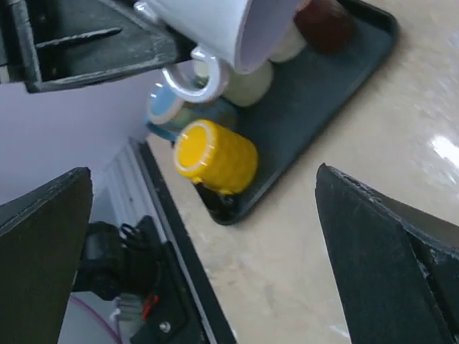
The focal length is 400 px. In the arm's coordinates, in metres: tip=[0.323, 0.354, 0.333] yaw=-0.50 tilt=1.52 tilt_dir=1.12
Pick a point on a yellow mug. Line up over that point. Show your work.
Yellow mug: pixel (214, 157)
Where the gripper would land: (457, 301)
Gap right in the image ≈ -0.200 m
Gap up in the image ≈ 0.188 m
Image right, in the arm's axes = (cos(yaw), sin(yaw)) = (cos(-0.50), sin(-0.50)) = (0.878, -0.479)
Image up, in the arm's axes = (-sin(yaw), cos(yaw)) = (0.479, 0.878)
Move = gap right * image right + gap up * image up = -0.200 * (0.878, -0.479) + 0.188 * (0.479, 0.878) = (-0.086, 0.261) m
Goal = tip + move = (0.323, 0.354) + (-0.086, 0.261) = (0.237, 0.615) m
Length of the move = sqrt((-0.086)^2 + 0.261^2) = 0.275 m
Lined up before moving (within 0.02 m)? 0.275 >= 0.02, so no
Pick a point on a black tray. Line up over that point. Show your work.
Black tray: pixel (315, 83)
Where the gripper would land: (457, 301)
Gap right in the image ≈ -0.078 m
Gap up in the image ≈ 0.283 m
Image right, in the arm's axes = (cos(yaw), sin(yaw)) = (cos(-0.50), sin(-0.50)) = (0.878, -0.479)
Image up, in the arm's axes = (-sin(yaw), cos(yaw)) = (0.479, 0.878)
Move = gap right * image right + gap up * image up = -0.078 * (0.878, -0.479) + 0.283 * (0.479, 0.878) = (0.067, 0.286) m
Goal = tip + move = (0.323, 0.354) + (0.067, 0.286) = (0.390, 0.640) m
Length of the move = sqrt(0.067^2 + 0.286^2) = 0.294 m
Lined up before moving (within 0.02 m)? 0.294 >= 0.02, so no
